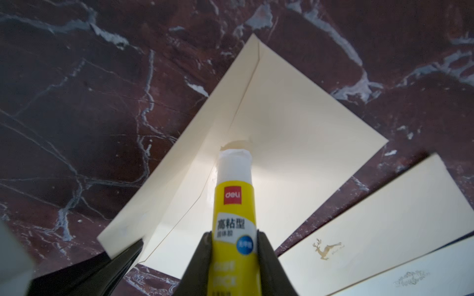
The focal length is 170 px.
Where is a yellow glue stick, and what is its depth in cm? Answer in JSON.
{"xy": [234, 269], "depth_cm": 7.0}
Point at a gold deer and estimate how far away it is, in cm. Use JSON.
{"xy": [328, 248], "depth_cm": 16.2}
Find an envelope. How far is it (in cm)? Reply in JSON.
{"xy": [265, 108], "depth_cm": 10.8}
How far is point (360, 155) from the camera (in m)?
0.122
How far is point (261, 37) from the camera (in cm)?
9.2
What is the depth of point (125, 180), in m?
0.131
